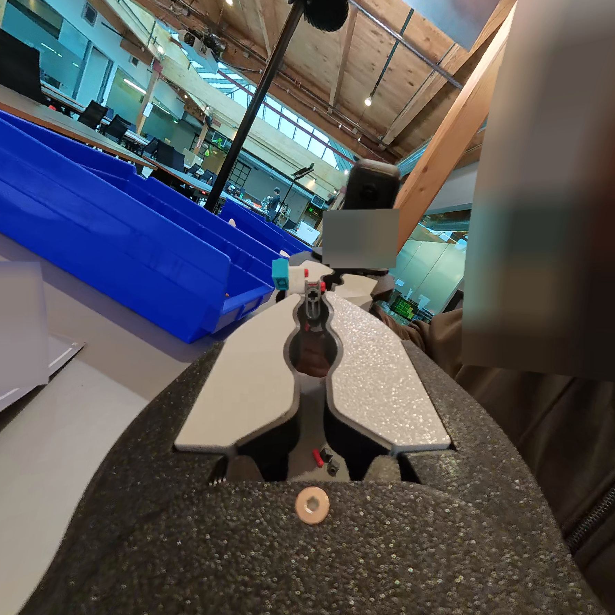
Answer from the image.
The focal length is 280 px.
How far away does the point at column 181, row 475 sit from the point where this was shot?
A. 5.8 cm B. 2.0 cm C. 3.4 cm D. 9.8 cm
A
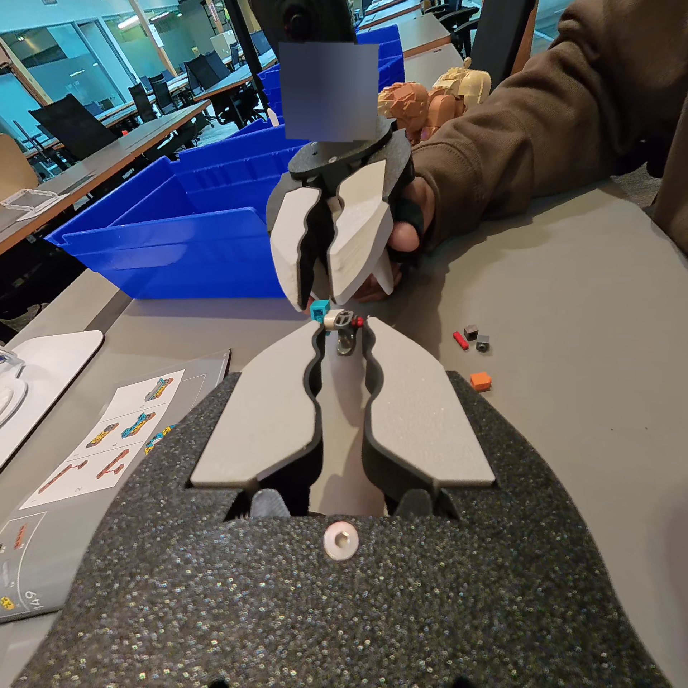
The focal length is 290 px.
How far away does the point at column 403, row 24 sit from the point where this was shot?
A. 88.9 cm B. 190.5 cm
B
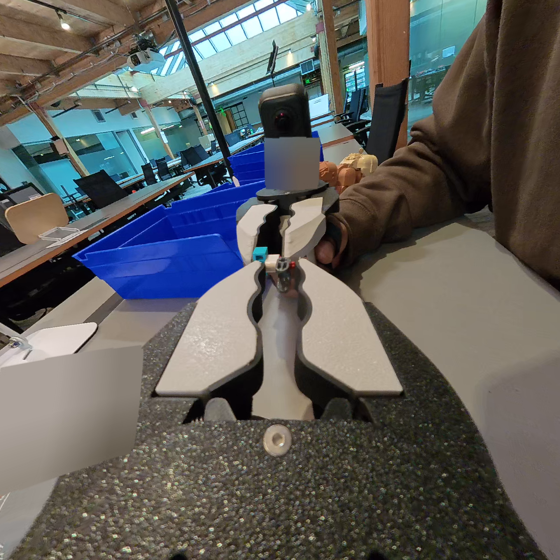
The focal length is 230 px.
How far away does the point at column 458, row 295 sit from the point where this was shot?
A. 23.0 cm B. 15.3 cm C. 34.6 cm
A
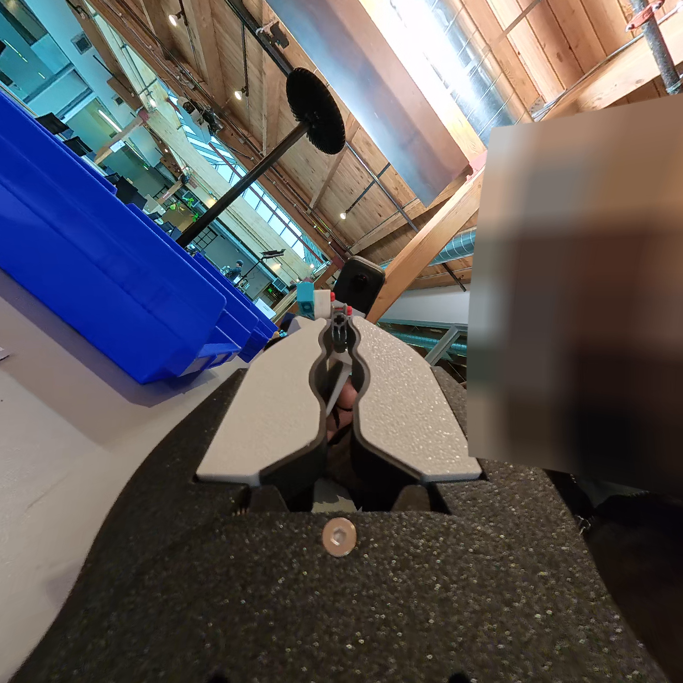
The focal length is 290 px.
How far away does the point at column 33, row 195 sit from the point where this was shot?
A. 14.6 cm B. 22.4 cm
B
